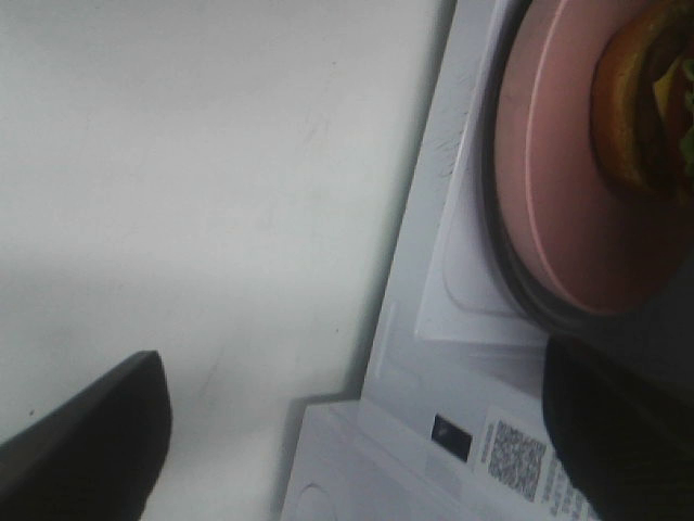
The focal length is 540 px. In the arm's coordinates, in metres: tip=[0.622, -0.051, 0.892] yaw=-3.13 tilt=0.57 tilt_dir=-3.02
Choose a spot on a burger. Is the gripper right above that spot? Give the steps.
Burger: pixel (651, 98)
Spot straight below the gripper: (163, 228)
Offset right in the image: about 0.201 m
Offset up in the image: about 0.054 m
Image right, in the arm's axes = (cos(yaw), sin(yaw)) = (cos(-3.13), sin(-3.13)) = (-1.000, -0.012)
Image up, in the arm's axes = (-sin(yaw), cos(yaw)) = (0.012, -1.000)
Move = offset right * image right + offset up * image up = 0.201 * (-1.000, -0.012) + 0.054 * (0.012, -1.000) = (-0.200, -0.056) m
New position = tip + move = (0.622, -0.051) + (-0.200, -0.056) = (0.422, -0.107) m
Length of the move = sqrt((-0.200)^2 + (-0.056)^2) = 0.208 m
Lined up (within 0.02 m)? 0.208 >= 0.02, so no
